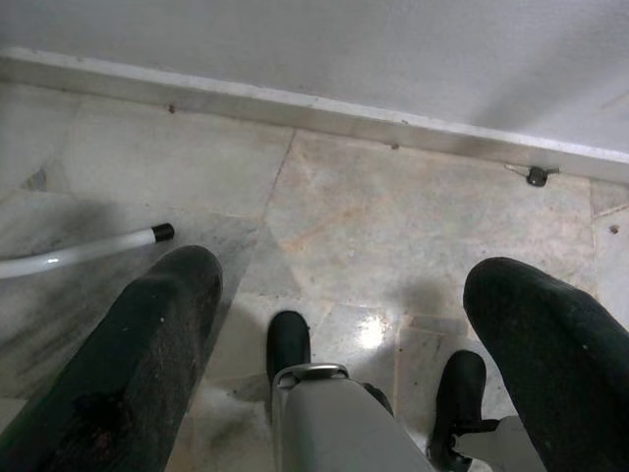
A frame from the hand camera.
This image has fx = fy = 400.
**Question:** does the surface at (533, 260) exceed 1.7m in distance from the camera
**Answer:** No.

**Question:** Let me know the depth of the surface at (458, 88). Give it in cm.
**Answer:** 53.6cm.

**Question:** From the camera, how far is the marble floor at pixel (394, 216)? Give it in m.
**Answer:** 0.695m.

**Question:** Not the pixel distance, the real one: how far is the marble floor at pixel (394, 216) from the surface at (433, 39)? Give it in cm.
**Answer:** 30.7cm.

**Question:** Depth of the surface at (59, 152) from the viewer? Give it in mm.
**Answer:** 672mm.

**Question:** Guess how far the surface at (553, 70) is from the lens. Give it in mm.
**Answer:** 477mm.

